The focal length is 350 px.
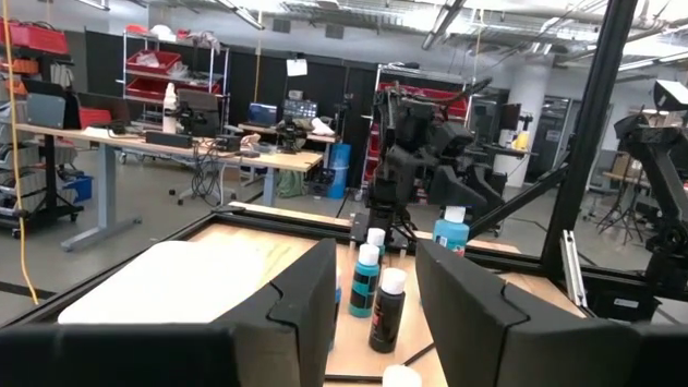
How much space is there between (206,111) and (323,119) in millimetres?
1914

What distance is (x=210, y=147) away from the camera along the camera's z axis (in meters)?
2.198

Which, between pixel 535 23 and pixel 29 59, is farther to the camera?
pixel 535 23

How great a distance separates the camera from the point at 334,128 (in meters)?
4.588

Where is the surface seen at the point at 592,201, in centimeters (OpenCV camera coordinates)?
(375.7, 11.6, 526.2)

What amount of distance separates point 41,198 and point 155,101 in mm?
2417

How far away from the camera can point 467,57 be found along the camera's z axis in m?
5.008

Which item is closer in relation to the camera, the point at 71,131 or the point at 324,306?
the point at 324,306

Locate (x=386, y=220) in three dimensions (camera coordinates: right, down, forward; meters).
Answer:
(0.090, 0.058, 0.745)

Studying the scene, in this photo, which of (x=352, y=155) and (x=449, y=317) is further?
(x=352, y=155)

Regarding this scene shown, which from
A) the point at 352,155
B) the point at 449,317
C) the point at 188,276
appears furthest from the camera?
the point at 352,155

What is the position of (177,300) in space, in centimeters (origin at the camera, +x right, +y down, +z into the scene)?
(-16.4, 10.5, 34.6)

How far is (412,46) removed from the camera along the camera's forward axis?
4987 mm

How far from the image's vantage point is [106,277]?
475 millimetres

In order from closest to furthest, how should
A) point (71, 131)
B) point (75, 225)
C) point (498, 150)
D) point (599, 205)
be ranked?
point (71, 131) → point (75, 225) → point (498, 150) → point (599, 205)

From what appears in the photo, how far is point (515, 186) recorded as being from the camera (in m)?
4.501

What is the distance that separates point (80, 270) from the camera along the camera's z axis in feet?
6.875

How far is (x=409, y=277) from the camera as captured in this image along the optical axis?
643 mm

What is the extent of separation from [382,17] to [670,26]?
11.198ft

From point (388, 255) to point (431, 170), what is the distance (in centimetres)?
28.5

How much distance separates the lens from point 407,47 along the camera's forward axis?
196.35 inches

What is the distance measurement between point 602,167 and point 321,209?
4.241m

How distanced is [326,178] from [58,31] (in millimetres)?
2761
